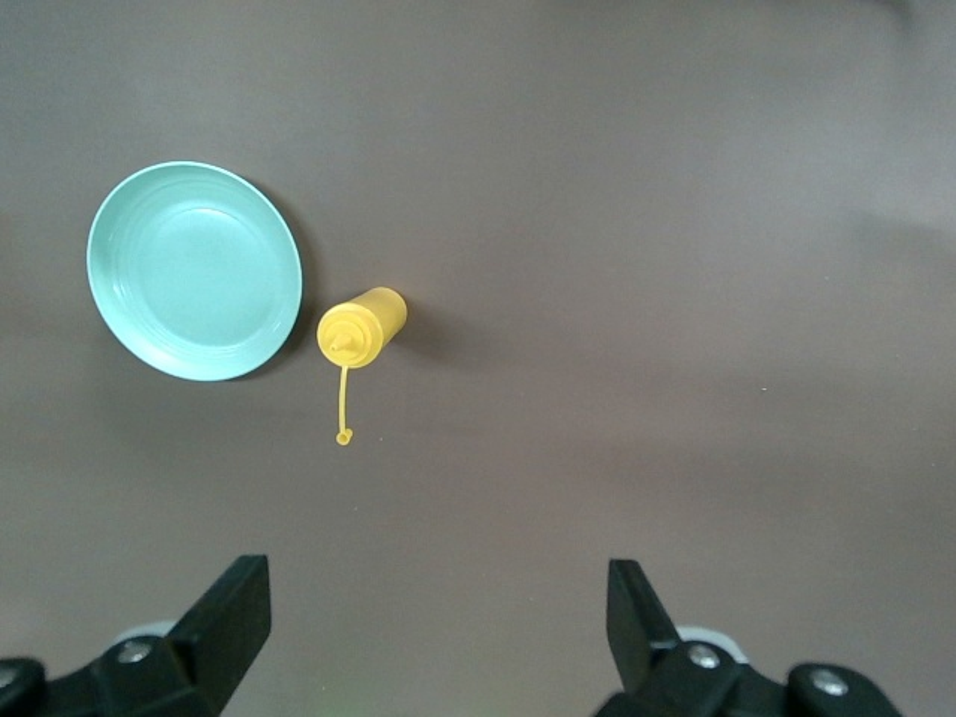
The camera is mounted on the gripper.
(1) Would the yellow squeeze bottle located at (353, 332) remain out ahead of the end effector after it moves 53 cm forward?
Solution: No.
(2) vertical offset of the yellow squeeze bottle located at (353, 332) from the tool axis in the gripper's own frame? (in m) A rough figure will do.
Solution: For the arm to point straight at the yellow squeeze bottle located at (353, 332), its up/down shift in the end effector's frame is 0.05 m up.
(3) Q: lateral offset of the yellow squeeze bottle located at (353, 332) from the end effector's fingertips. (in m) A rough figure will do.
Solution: Centering the tool tip on the yellow squeeze bottle located at (353, 332) calls for a sideways translation of 0.08 m left.
